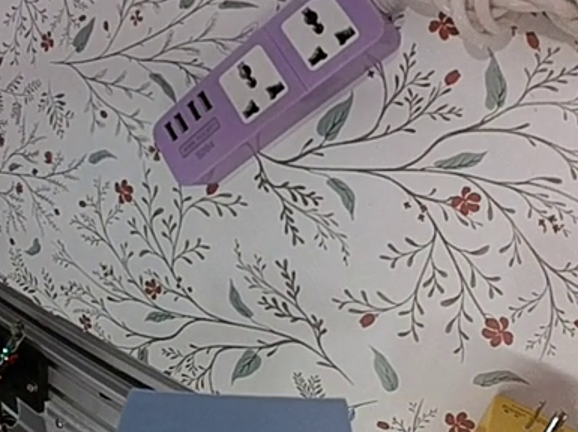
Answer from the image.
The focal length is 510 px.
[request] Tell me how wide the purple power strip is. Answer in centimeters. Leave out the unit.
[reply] 5.5
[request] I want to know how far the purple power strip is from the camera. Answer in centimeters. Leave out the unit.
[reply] 24.5
